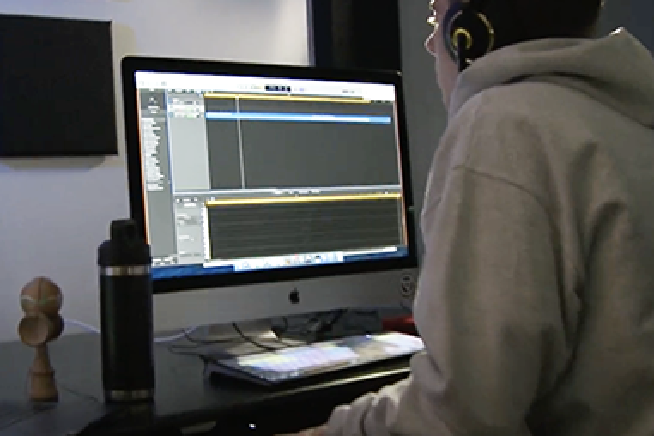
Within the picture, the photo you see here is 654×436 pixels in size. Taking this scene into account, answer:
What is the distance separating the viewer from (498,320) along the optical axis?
2.99ft

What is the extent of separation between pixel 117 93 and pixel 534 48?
118 cm

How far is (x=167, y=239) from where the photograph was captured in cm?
143

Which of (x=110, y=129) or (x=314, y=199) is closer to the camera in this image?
(x=314, y=199)

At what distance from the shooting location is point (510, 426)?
0.92 meters

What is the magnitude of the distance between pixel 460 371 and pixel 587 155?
0.91ft

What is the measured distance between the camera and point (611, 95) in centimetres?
108

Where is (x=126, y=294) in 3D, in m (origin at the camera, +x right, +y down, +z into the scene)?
(-0.26, 0.10, 1.13)

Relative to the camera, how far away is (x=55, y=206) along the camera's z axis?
190 cm

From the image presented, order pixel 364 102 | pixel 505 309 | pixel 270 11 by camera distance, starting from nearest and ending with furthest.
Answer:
pixel 505 309, pixel 364 102, pixel 270 11

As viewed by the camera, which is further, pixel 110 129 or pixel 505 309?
pixel 110 129

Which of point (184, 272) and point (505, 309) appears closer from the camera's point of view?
point (505, 309)

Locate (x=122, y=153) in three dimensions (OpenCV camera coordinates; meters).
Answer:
(-0.48, -0.15, 2.00)

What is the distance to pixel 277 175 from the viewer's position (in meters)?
1.58

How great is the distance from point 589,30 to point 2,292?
129 centimetres

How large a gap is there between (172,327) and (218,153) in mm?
320

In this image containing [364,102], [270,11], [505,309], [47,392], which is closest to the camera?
[505,309]

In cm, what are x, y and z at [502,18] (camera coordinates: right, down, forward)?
(24, -27, 118)

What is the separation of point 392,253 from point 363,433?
710 mm

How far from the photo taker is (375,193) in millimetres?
1714

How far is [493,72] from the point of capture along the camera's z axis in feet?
3.55

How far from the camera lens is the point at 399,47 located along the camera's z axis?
2.43 m

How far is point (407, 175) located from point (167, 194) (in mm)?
544
